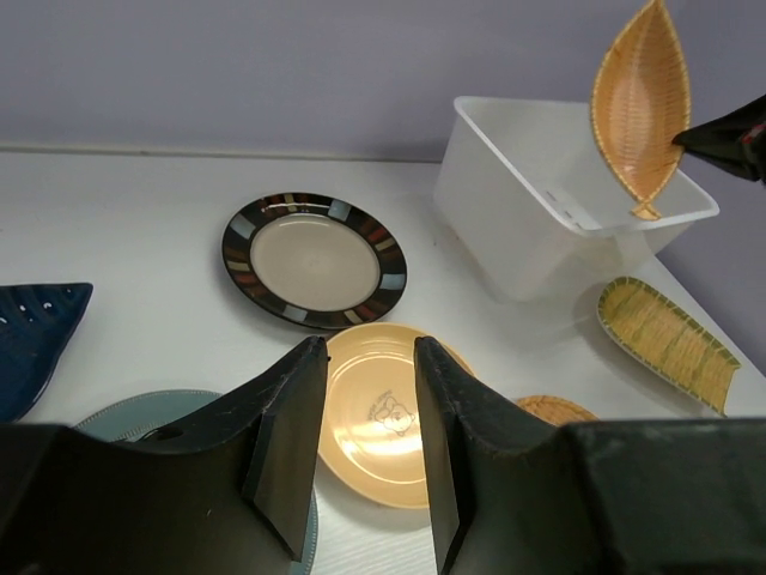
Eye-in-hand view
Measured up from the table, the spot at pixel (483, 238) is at 0.056 m.
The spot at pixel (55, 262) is 0.000 m above the table.
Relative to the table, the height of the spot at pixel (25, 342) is 0.028 m.
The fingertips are 0.299 m off the table.
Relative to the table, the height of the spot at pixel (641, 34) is 0.317 m.
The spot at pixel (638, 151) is 0.236 m above the table.
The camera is 0.418 m above the table.
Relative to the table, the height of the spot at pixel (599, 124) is 0.243 m.
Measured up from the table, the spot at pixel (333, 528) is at 0.000 m.
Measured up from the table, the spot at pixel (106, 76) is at 0.087 m.
